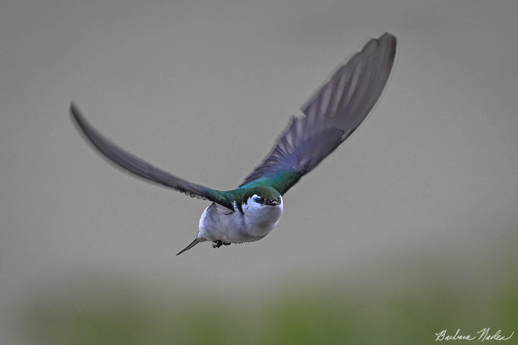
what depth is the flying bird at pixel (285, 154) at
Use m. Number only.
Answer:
0.538
